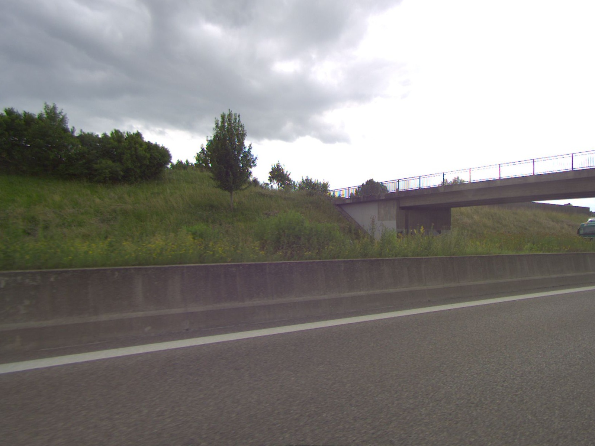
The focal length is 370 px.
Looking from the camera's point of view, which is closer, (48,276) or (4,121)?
(48,276)

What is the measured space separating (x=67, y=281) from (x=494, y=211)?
6218 cm

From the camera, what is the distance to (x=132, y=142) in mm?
38333

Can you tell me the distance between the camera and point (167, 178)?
40467mm

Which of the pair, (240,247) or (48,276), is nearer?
(48,276)

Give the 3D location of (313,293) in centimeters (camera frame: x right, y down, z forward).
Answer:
(29, 120, 646)

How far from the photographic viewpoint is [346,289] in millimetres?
6806

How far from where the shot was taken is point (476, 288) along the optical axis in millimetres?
8485

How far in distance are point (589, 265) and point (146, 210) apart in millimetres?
31019

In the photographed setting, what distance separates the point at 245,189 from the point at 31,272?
125 ft

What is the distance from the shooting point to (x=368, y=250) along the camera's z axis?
25.3 ft

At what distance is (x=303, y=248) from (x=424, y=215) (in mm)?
35879

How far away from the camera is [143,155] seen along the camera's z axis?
125 feet

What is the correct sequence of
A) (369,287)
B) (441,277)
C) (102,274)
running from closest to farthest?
(102,274) < (369,287) < (441,277)

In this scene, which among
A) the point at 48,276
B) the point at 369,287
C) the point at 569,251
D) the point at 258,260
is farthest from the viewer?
the point at 569,251

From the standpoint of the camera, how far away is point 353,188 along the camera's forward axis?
41738 mm

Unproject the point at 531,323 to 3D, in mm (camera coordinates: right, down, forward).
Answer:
(3770, 1554, 5741)

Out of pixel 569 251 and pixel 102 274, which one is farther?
pixel 569 251

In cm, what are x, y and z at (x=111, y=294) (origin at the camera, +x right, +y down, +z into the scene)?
(-248, 92, 500)

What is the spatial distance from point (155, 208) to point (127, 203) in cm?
227

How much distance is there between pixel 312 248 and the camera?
7.39 metres

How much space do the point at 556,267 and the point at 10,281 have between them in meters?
12.6

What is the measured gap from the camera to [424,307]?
6812 mm
